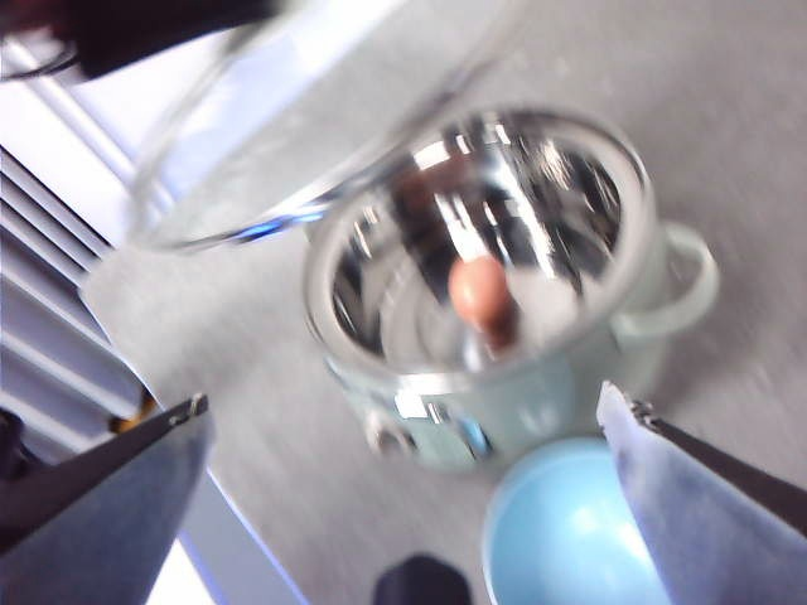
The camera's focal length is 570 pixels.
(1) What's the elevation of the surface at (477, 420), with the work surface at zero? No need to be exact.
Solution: 10 centimeters
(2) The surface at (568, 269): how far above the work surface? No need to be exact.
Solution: 4 centimeters
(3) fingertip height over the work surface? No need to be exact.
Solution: 28 centimeters
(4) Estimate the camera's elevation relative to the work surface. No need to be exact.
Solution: 39 centimeters
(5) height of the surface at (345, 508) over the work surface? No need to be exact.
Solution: 0 centimeters
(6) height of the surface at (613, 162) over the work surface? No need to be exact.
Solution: 14 centimeters
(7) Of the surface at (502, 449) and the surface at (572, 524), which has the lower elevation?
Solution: the surface at (572, 524)
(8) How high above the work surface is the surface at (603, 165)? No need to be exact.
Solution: 13 centimeters
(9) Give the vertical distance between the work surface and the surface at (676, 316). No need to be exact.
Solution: 12 centimeters
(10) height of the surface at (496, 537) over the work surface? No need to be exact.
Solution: 5 centimeters
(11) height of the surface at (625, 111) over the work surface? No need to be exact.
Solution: 0 centimeters
